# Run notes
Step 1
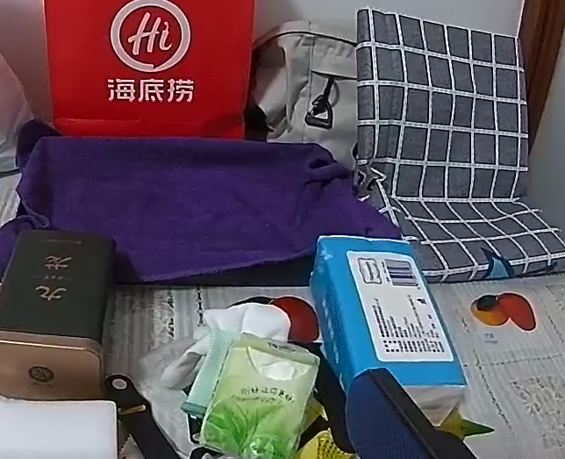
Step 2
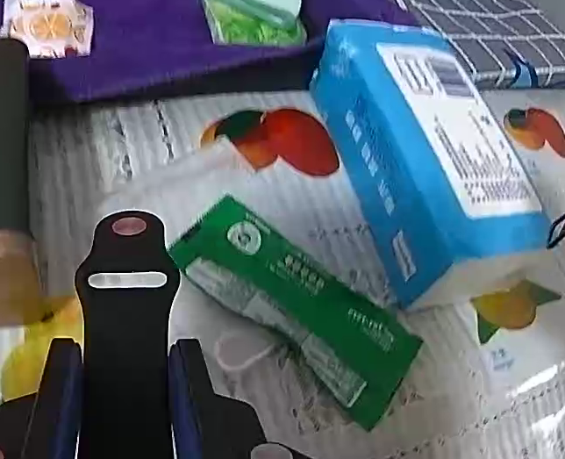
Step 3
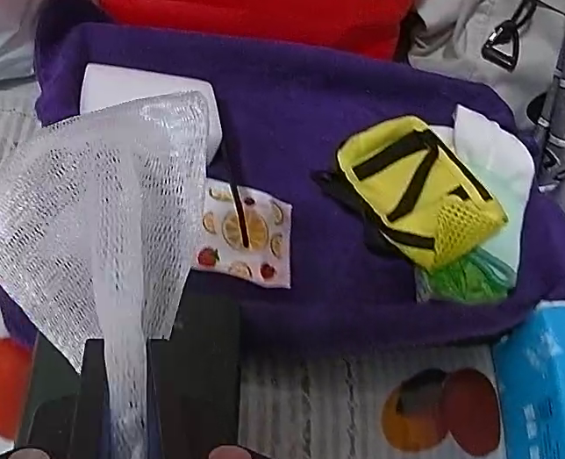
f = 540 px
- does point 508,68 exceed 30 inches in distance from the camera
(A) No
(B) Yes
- A
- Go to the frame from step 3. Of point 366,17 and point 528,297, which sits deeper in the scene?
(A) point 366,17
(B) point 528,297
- A
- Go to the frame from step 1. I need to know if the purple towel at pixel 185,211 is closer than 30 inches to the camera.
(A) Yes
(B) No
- A
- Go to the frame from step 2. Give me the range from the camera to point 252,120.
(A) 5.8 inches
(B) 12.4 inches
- B
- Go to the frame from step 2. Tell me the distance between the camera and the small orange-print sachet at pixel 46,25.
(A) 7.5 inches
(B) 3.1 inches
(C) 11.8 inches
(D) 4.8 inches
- C
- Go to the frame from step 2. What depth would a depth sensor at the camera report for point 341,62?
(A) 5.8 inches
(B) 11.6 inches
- B
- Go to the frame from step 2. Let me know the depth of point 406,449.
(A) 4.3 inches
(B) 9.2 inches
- B
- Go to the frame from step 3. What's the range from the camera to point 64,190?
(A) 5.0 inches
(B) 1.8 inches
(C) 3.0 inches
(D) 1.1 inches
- A
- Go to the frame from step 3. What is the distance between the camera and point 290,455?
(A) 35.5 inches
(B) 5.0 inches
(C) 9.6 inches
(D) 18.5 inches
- C
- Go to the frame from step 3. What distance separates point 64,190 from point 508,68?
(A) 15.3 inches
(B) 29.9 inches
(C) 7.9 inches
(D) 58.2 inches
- A
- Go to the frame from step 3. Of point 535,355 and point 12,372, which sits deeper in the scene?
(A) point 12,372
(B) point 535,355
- B
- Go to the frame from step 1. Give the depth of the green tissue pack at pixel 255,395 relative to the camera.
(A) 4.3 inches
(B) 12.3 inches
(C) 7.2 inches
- B
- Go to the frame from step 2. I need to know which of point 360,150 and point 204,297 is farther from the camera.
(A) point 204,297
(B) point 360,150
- B
